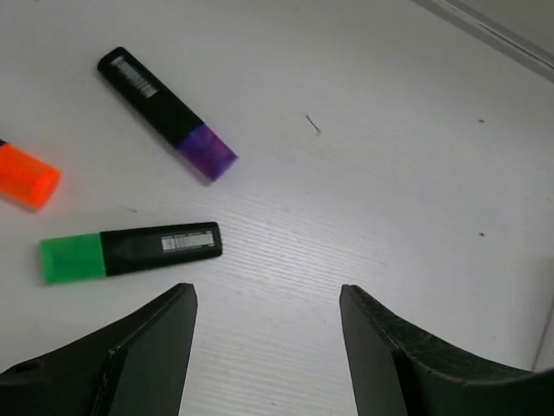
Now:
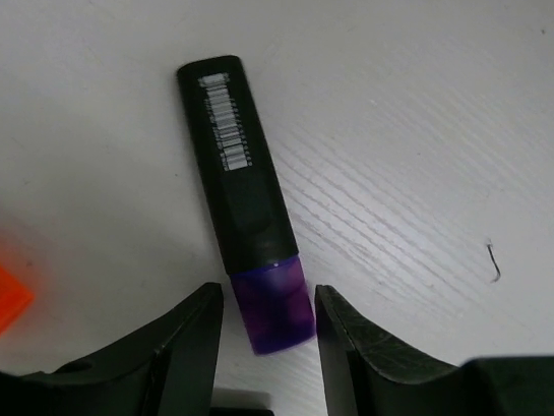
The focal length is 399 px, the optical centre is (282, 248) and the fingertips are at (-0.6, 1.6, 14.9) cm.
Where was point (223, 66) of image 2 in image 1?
[118, 53]
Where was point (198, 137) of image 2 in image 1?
[123, 87]
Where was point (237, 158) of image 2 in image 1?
[149, 90]
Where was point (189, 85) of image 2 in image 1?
[107, 69]
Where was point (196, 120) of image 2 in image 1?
[118, 80]
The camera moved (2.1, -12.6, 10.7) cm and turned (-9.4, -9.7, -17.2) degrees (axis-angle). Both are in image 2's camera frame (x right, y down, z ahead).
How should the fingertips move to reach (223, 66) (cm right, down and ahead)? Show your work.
Match in image 1: (118, 53)
Lens distortion: small
Without the rotation = (118, 53) rotated by (9.4, 9.7, 17.2) degrees = (256, -58)
Parallax in y = -58 − 66 = -124 px
Pixels from centre = -58 − 248 = -306 px
Depth = (focal length × move down − pixels from centre × move ahead) ÷ parallax = (399 × (-12.6) − (-306) × 10.7) ÷ (-124) = (-5027.4 − (-3274.2)) ÷ (-124) = -1753.2 ÷ (-124) = 14.1 cm
Right of the camera = (x − centre x) × depth ÷ focal length = (223 − 282) × 14.1 ÷ 399 = -2.1 cm
Down from the camera = (y − centre y) × depth ÷ focal length = (66 − 248) × 14.1 ÷ 399 = -6.4 cm
From the fingertips = (right, down, depth) − fingertips = (-2.1, -6.4, 14.1) − (-0.6, 1.6, 14.9) = (-1.5, -8.0, -0.8) cm
Between the fingers? no
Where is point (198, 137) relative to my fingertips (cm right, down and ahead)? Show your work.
Match in image 1: (123, 87)
Lens distortion: small
Without the rotation = (123, 87) rotated by (9.4, 9.7, 17.2) degrees = (252, -19)
Parallax in y = -19 − 137 = -156 px
Pixels from centre = -19 − 248 = -267 px
Depth = (focal length × move down − pixels from centre × move ahead) ÷ parallax = (399 × (-12.6) − (-267) × 10.7) ÷ (-156) = (-5027.4 − (-2856.9)) ÷ (-156) = -2170.5 ÷ (-156) = 13.9 cm
Right of the camera = (x − centre x) × depth ÷ focal length = (198 − 282) × 13.9 ÷ 399 = -2.9 cm
Down from the camera = (y − centre y) × depth ÷ focal length = (137 − 248) × 13.9 ÷ 399 = -3.9 cm
From the fingertips = (right, down, depth) − fingertips = (-2.9, -3.9, 13.9) − (-0.6, 1.6, 14.9) = (-2.3, -5.5, -1.0) cm
Between the fingers? no
